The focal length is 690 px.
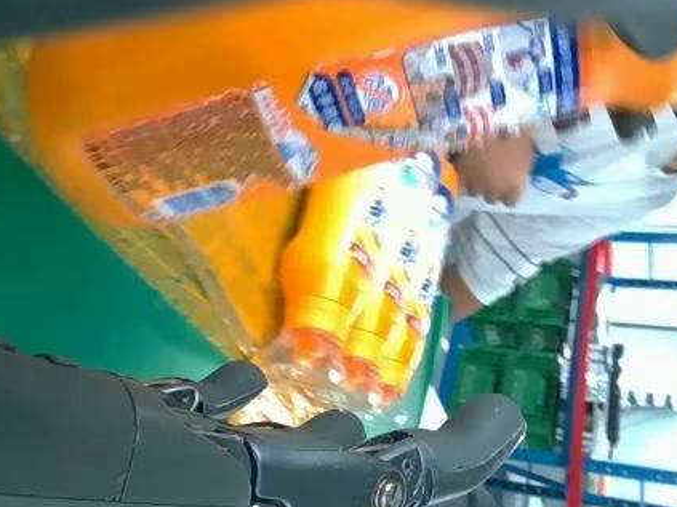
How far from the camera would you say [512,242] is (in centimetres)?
102.0

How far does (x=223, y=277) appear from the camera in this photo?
0.475 m

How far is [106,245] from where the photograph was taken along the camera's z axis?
395 mm

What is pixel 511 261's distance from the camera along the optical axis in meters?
1.031

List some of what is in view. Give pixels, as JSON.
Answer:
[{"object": "bottle", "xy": [426, 82]}]

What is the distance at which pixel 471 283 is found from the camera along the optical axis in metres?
1.035
